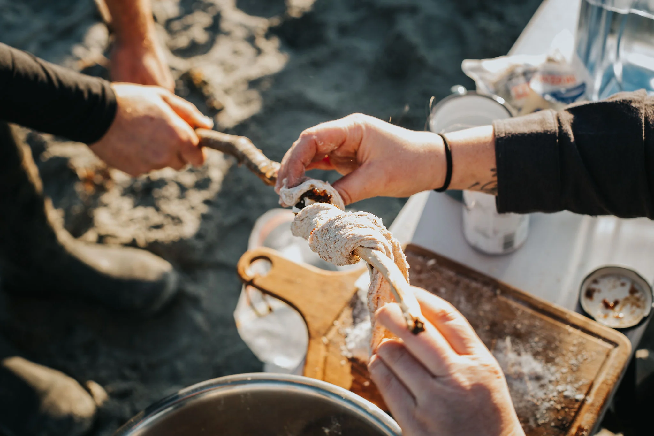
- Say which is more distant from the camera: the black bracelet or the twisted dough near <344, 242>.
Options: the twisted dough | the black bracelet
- the black bracelet
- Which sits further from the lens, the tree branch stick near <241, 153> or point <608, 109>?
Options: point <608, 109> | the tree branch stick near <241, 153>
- the tree branch stick near <241, 153>
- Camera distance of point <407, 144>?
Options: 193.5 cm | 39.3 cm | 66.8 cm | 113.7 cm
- 66.8 cm
